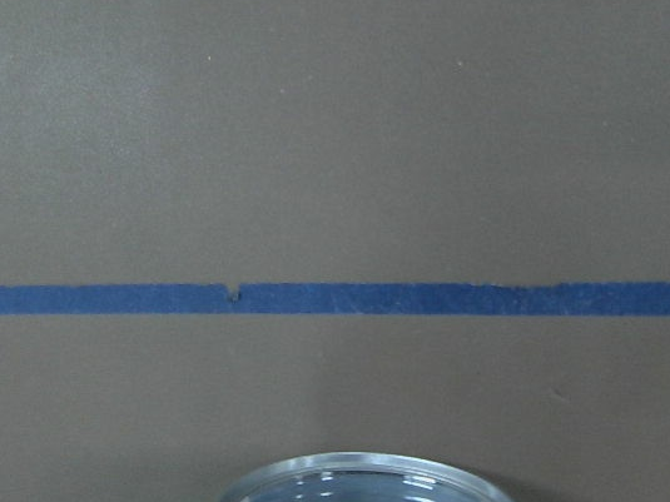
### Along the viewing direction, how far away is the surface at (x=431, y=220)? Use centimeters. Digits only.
18.3

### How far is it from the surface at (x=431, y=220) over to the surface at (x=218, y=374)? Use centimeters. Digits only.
8.7

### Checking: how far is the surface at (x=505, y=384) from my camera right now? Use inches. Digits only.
7.1

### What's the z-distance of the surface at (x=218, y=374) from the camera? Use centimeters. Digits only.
19.6

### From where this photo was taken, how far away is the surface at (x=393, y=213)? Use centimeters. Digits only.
18.5

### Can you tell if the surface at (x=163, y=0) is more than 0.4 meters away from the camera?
no

